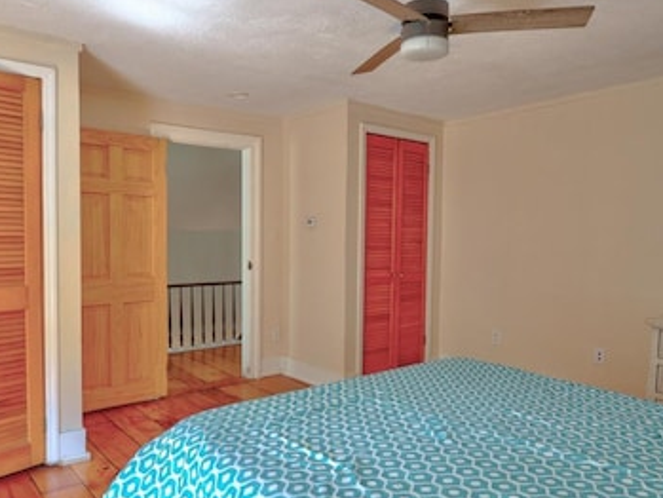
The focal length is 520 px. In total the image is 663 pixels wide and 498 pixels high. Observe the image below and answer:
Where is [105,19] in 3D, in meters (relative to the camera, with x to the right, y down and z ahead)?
(-1.06, -1.07, 2.42)

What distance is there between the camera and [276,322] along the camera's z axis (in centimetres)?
457

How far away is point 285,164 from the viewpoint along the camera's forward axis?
180 inches

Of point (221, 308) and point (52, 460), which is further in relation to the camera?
point (221, 308)

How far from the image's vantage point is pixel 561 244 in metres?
3.94

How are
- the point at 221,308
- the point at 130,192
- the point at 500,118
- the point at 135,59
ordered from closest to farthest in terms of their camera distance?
the point at 135,59 < the point at 130,192 < the point at 500,118 < the point at 221,308

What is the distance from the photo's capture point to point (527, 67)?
3.16 metres

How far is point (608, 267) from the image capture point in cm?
369

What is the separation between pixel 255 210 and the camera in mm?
4400

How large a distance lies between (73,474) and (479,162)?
3695 mm

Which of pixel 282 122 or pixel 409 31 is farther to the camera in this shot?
pixel 282 122

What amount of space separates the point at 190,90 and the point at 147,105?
444 millimetres

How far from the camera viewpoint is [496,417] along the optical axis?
65.0 inches

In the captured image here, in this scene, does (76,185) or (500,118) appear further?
(500,118)

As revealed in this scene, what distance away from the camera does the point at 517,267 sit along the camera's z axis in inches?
166

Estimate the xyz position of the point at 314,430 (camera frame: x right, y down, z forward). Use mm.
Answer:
(-53, 532, 1498)

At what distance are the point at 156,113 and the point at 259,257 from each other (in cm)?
140

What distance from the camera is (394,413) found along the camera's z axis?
1.67m

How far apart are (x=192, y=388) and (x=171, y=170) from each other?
2545 millimetres

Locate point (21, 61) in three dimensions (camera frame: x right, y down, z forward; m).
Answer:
(-1.55, -0.93, 2.56)

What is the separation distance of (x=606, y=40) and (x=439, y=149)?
2015 millimetres

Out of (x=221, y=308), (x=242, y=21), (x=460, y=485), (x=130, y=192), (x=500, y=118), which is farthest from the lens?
(x=221, y=308)

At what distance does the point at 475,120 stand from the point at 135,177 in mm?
2784
